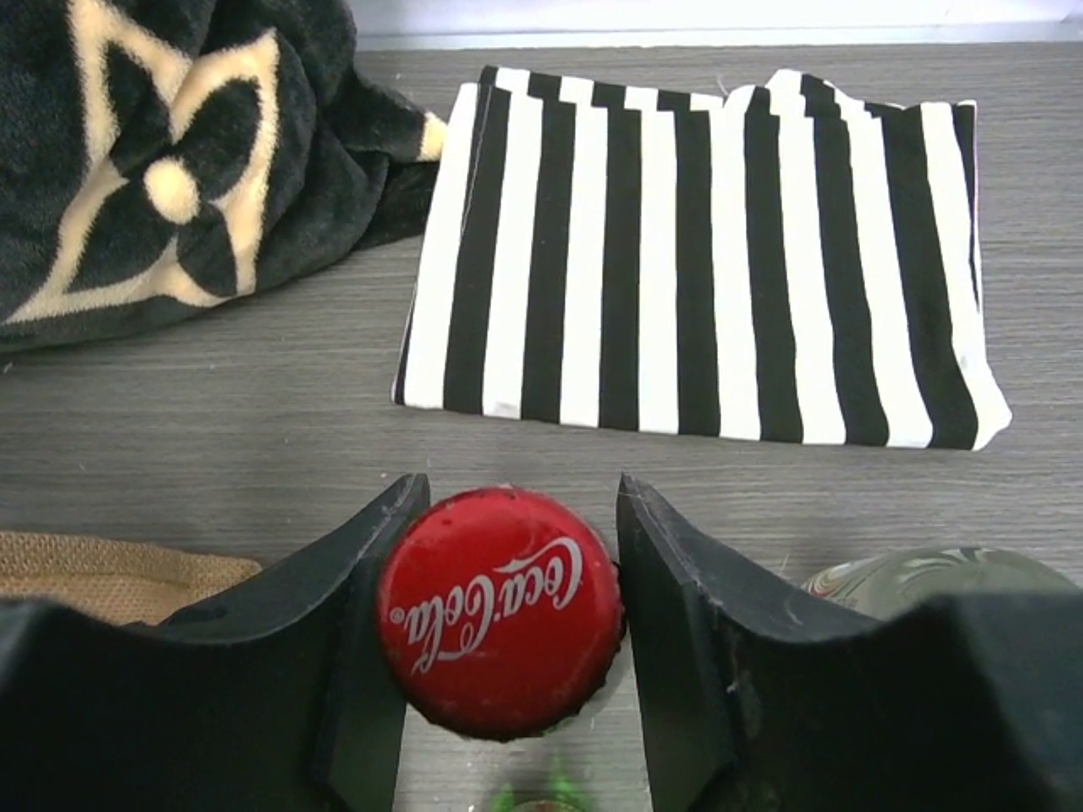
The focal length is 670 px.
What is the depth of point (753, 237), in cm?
34.7
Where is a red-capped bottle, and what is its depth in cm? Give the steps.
Location: (498, 601)
Edges: (481, 490), (519, 736)
Span in pixels = sqrt((519 - 481)^2 + (736 - 490)^2) = 249 px
Real span: about 2.7 cm
Distance from the camera = focal length * real span / span in pixels = 670 * 2.7 / 249 = 7.3 cm
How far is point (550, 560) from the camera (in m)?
0.072
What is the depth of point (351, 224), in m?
0.336
